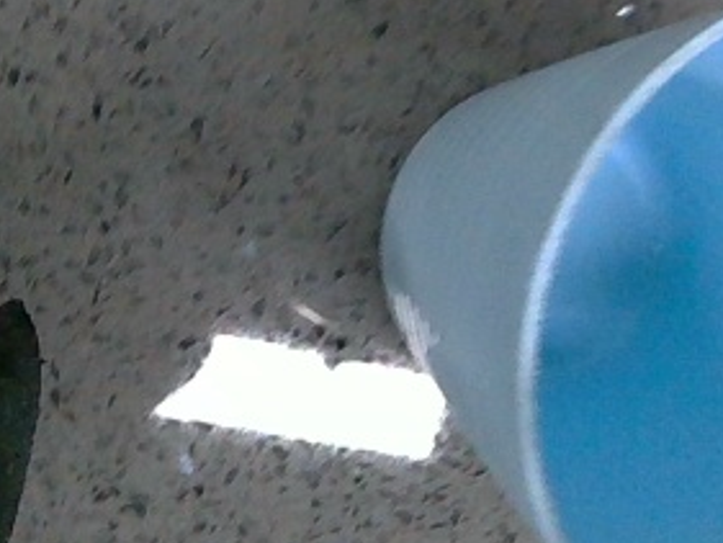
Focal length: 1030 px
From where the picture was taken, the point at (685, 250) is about 18 cm away.
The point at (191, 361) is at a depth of 17 cm.
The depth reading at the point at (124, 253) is 16 cm.
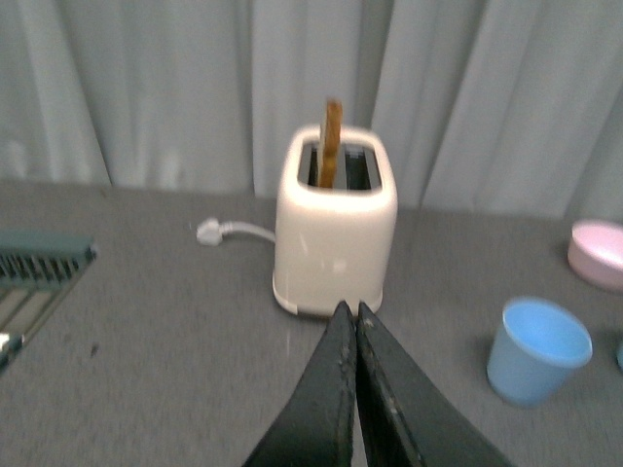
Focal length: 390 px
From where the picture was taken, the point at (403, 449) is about 6 cm away.
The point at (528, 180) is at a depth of 67 cm.
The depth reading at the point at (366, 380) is 8 cm.
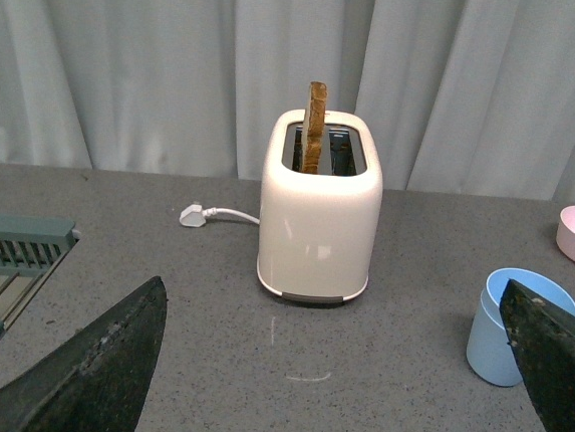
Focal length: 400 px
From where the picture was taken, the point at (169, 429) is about 35 cm away.
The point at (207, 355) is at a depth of 41 cm.
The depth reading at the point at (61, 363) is 7 cm.
